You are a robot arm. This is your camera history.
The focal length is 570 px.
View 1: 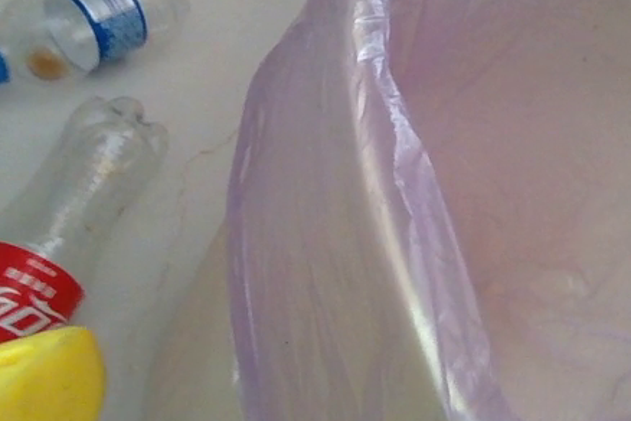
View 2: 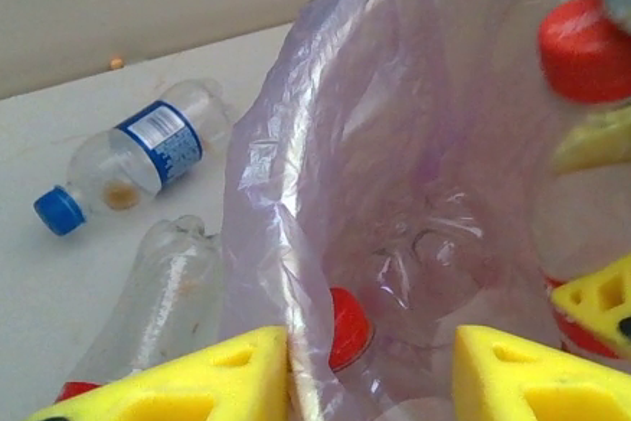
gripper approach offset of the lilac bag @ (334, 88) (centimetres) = 7.8
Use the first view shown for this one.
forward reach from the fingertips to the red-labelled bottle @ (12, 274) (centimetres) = 14.7
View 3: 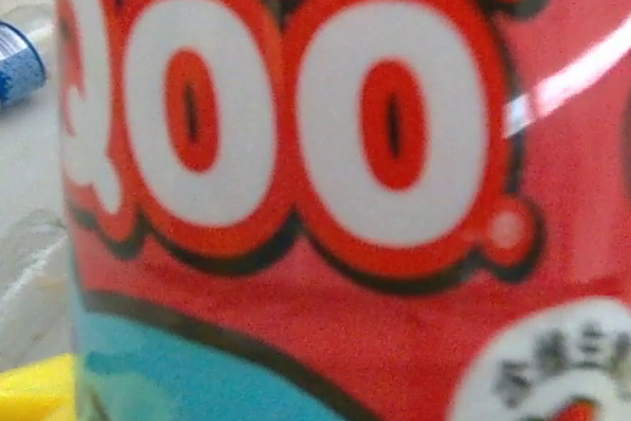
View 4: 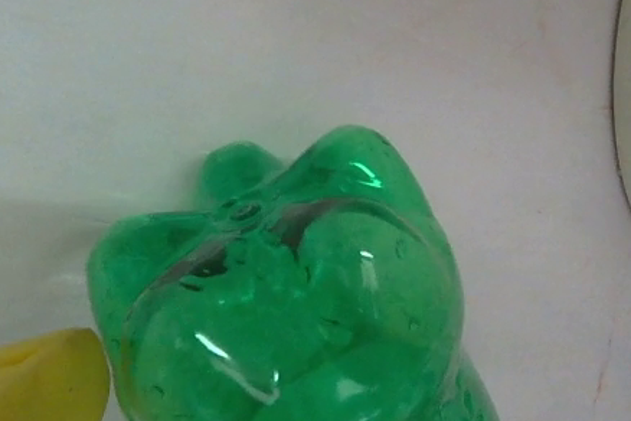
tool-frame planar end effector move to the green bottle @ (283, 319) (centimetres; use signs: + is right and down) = [-1.3, -1.5]
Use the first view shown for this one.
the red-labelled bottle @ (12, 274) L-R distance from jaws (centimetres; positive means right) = -17.3
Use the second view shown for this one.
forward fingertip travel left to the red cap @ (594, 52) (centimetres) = 7.1
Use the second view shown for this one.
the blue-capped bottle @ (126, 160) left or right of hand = left
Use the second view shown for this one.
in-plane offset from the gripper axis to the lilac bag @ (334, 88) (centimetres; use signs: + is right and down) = [-1.0, -1.8]
